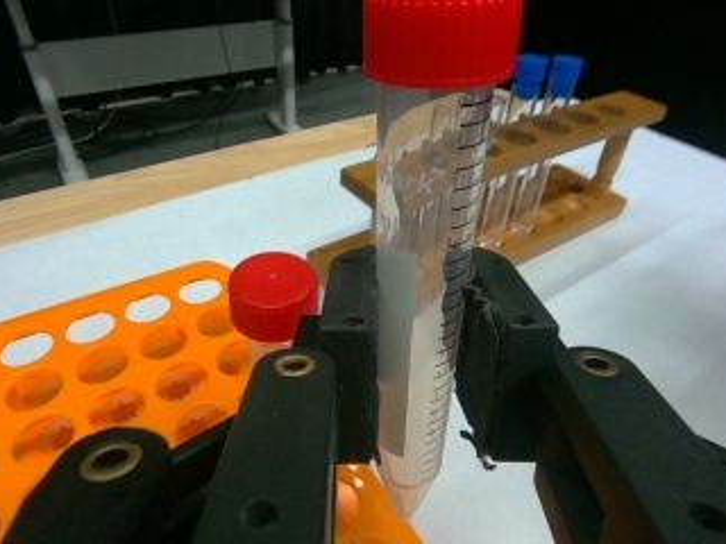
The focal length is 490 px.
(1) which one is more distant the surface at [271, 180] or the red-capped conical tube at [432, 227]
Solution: the surface at [271, 180]
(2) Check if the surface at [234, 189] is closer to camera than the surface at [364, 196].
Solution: no
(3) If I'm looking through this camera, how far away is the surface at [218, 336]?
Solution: 20.1 centimetres
